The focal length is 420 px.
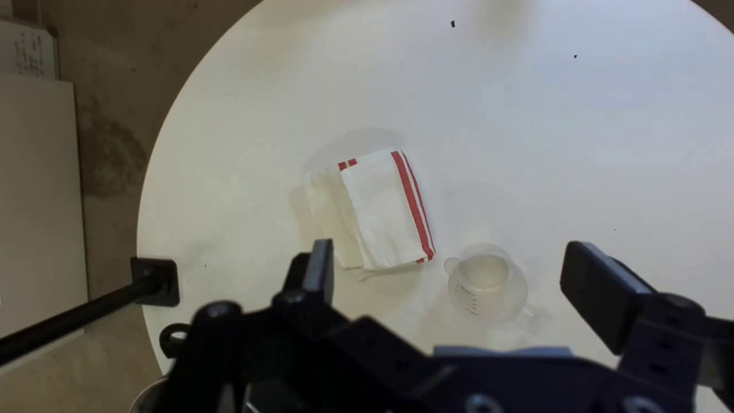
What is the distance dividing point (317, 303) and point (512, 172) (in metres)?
0.454

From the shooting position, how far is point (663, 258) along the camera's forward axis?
19.36 inches

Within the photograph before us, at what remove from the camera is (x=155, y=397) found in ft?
1.979

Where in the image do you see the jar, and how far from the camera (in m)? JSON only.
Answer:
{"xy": [487, 292], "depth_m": 0.552}

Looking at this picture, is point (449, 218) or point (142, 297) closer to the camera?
point (449, 218)

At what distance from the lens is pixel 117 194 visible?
156.0 cm

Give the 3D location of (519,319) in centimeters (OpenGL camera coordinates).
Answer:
(19.9, -14.6, -54.8)

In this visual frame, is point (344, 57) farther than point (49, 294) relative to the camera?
No

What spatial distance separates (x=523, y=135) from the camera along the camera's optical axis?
51.1 cm

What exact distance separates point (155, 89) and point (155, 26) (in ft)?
0.667

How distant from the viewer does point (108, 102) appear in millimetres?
1503

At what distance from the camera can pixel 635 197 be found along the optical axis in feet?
1.605

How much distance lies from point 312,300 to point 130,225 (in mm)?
1686

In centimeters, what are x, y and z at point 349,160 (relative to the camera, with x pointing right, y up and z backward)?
(-2.2, 6.0, -53.0)

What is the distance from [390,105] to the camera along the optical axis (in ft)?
1.795

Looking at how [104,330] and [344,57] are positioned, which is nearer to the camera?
[344,57]

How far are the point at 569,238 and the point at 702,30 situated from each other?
26.1 centimetres

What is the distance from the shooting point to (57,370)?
1.720 metres
